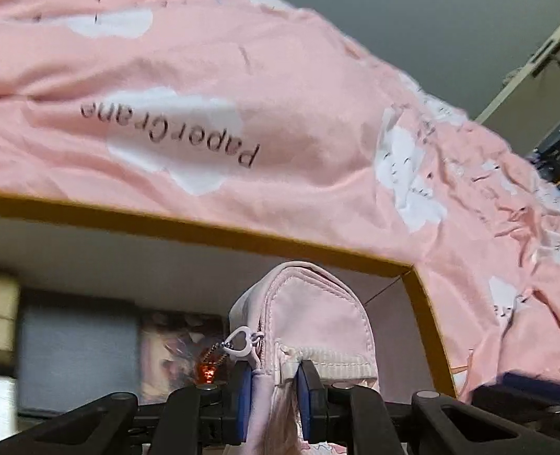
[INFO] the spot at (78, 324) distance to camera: 195 mm
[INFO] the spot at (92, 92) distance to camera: 324 mm
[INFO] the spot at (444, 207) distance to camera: 594 mm
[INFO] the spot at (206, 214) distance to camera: 357 mm
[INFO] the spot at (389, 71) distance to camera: 906 mm
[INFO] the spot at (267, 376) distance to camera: 134 mm
